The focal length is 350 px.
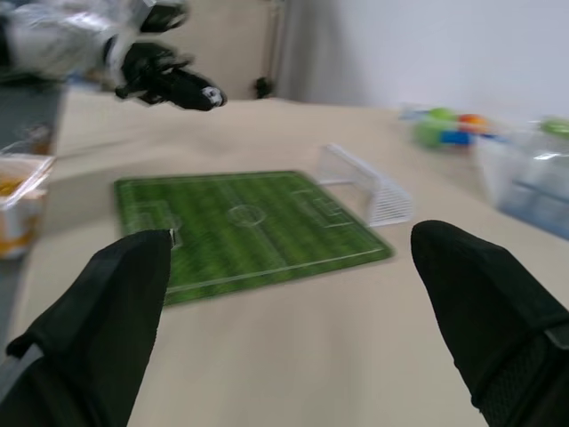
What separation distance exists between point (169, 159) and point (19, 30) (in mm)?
187

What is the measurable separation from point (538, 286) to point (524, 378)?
0.02 m

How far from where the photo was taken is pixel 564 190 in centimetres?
41.5

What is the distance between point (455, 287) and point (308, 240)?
247 mm

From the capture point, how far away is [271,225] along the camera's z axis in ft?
1.12

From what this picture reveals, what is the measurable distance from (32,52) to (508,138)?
21.63 inches

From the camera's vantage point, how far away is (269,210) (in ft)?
1.20

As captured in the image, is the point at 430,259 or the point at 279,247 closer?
the point at 430,259

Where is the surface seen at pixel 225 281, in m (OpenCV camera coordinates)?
(-0.041, 0.052, 0.260)

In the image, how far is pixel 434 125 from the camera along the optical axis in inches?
24.83

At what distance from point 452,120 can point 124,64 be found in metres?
0.57

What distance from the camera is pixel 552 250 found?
39.1 cm

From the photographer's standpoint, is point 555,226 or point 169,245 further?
point 555,226

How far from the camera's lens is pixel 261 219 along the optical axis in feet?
1.14

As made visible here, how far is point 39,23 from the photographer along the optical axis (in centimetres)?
32.4

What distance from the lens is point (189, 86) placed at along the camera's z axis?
14.87 inches

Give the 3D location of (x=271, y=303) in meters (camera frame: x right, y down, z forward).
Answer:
(-0.006, 0.065, 0.249)

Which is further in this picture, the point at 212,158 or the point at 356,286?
the point at 212,158

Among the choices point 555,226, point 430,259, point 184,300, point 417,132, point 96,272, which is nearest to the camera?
point 96,272

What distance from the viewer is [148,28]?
0.37 m

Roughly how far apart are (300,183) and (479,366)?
0.37m

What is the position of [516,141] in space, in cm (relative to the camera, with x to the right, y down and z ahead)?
(30.4, -9.0, 44.5)

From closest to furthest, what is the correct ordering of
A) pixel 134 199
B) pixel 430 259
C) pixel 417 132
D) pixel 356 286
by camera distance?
1. pixel 430 259
2. pixel 356 286
3. pixel 134 199
4. pixel 417 132
